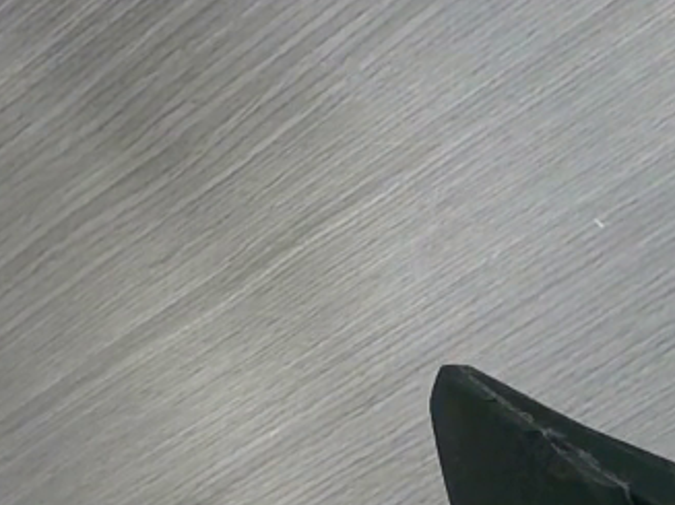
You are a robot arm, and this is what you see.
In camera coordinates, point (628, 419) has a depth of 310 millimeters.
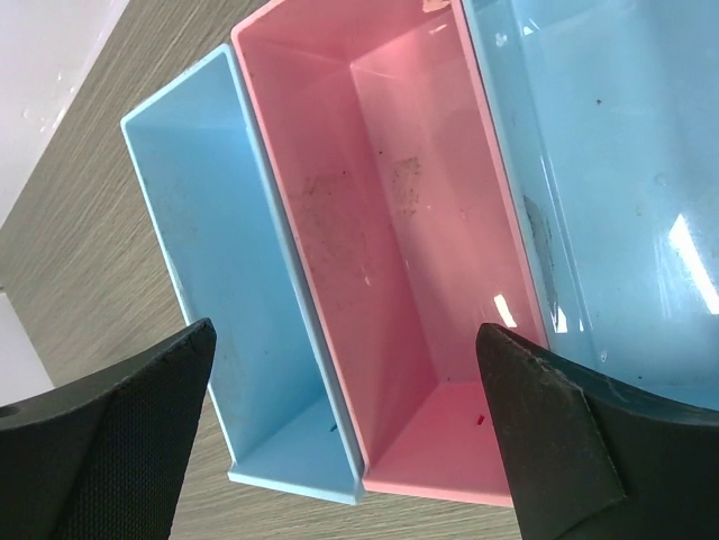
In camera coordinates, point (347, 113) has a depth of 190 millimeters.
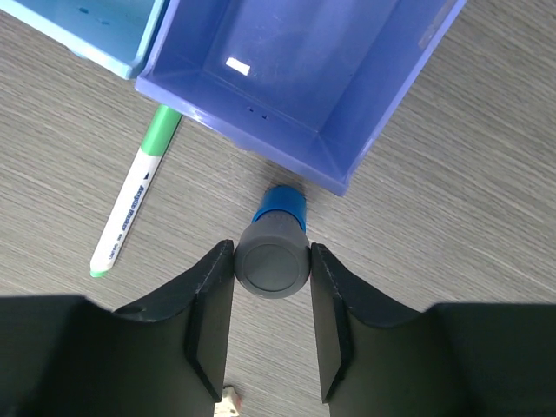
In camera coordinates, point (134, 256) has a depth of 218 millimeters.
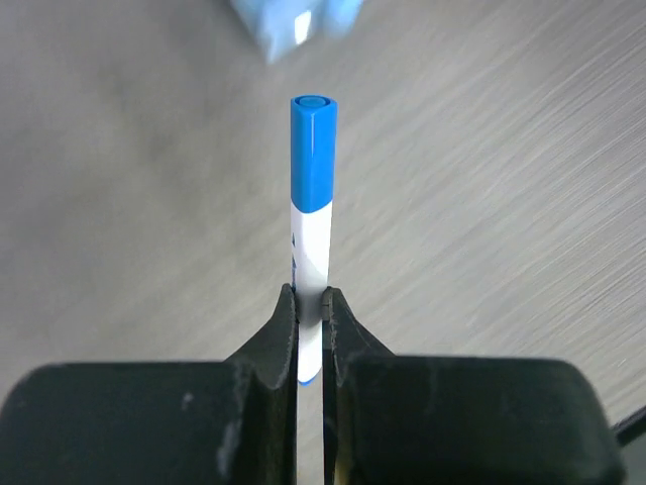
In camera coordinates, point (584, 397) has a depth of 33 millimeters.
